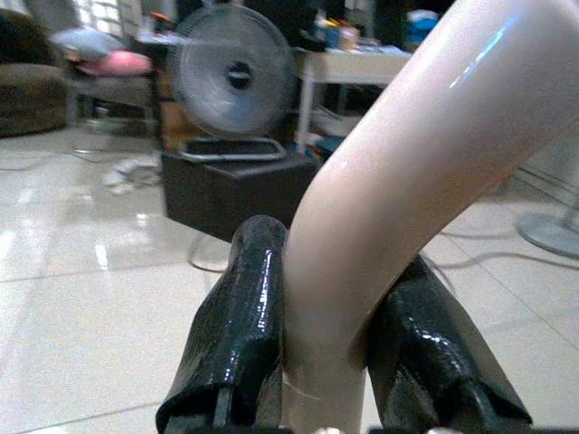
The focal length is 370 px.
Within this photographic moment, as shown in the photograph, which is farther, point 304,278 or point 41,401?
point 41,401

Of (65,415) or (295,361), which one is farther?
(65,415)

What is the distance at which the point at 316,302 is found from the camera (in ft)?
0.22

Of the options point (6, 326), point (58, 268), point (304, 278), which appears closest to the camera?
point (304, 278)

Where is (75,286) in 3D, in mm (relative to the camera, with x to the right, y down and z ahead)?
(-632, 211, 1067)

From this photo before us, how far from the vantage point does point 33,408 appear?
791 mm

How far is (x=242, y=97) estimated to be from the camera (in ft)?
3.88

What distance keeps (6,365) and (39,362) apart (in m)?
0.07

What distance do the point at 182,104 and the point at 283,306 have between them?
1.17 m

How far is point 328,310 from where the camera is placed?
0.07 m

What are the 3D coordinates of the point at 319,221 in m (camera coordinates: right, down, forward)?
(0.005, 0.001, 0.064)

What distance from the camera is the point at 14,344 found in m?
0.90

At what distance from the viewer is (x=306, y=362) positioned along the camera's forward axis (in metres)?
0.07

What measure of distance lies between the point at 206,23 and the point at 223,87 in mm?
185

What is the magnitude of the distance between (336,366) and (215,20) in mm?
1198

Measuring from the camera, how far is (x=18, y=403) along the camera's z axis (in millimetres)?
796

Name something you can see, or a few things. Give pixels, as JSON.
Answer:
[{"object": "beige dustpan handle", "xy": [398, 173]}]

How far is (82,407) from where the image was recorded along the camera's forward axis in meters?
0.80
